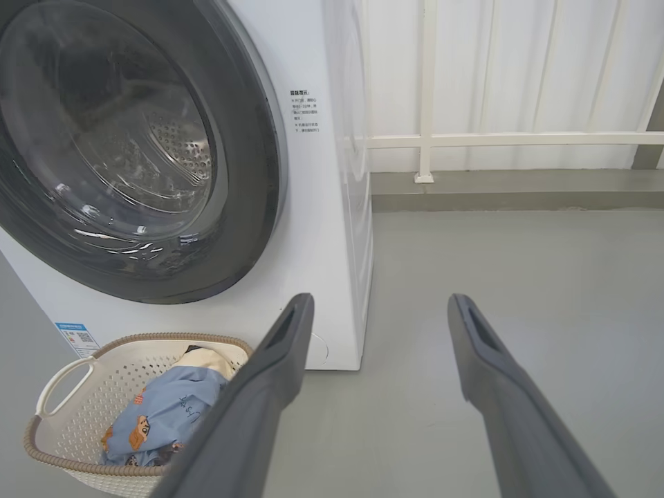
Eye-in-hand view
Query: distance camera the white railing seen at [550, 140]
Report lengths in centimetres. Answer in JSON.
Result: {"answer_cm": 104.3}
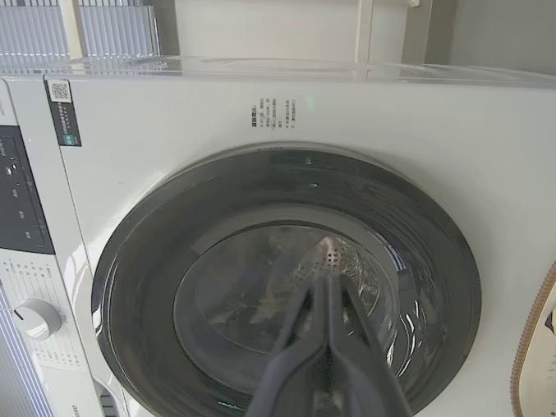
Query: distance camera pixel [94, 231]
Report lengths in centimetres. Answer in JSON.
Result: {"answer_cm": 47.2}
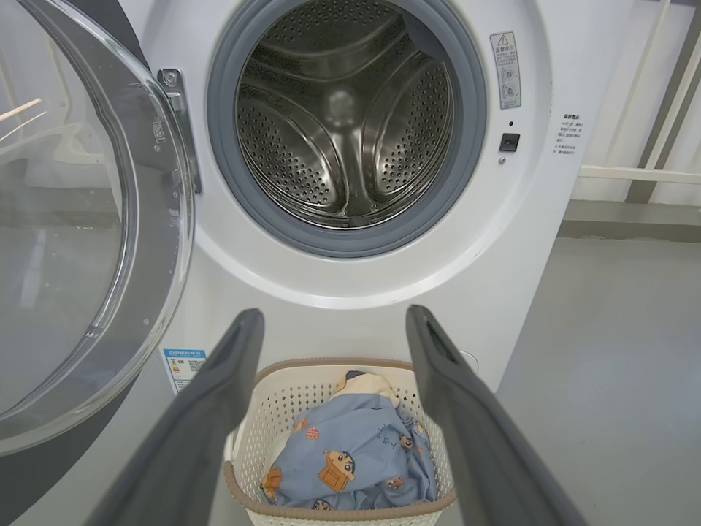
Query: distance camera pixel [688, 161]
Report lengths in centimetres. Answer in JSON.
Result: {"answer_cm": 126.3}
